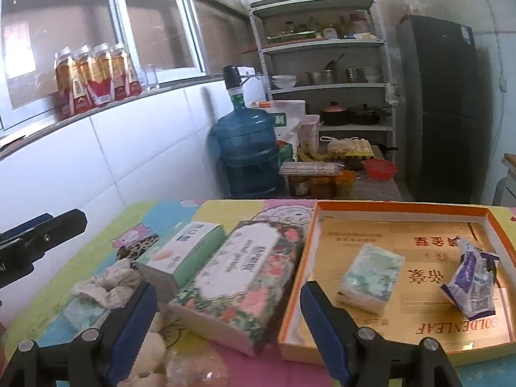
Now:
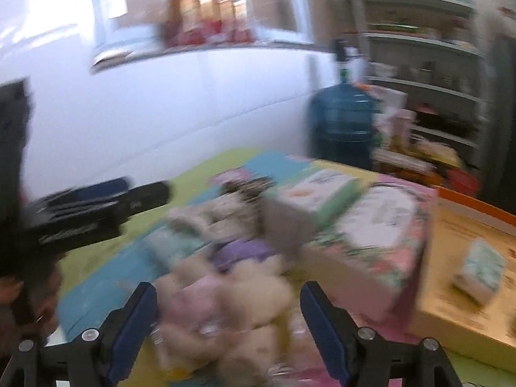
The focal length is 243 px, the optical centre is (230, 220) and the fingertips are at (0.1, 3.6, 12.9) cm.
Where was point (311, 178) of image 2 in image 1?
[177, 236]
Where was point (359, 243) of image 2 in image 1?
[208, 296]
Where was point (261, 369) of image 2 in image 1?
out of view
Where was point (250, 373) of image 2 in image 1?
out of view
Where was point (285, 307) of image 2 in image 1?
[161, 357]
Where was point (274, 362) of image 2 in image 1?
out of view
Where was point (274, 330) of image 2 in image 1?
[157, 377]
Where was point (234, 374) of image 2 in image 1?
out of view
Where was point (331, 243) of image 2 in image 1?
[187, 299]
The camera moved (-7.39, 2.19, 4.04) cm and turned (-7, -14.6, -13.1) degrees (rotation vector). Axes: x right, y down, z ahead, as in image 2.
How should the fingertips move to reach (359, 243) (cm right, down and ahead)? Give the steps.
Same point in image 1: (208, 296)
Lens distortion: too large to triangulate
Depth by eye ≈ 16.5 cm
Right of the camera ≈ 9.8 cm
Down from the camera ≈ 1.7 cm
From the fingertips = (right, down, depth) - fingertips = (9.8, 1.7, 16.5) - (0.1, 3.6, 12.9) = (9.7, -1.9, 3.6) cm
Between the fingers? no
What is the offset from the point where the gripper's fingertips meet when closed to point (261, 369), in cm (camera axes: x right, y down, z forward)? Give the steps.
Same point in image 1: out of view, so can't triangulate
Depth by eye ≈ 13.6 cm
Right of the camera ≈ 2.1 cm
Down from the camera ≈ 9.7 cm
From the fingertips = (right, down, depth) - fingertips = (2.1, 9.7, 13.6) - (0.1, 3.6, 12.9) = (2.0, 6.1, 0.7) cm
Between the fingers? no
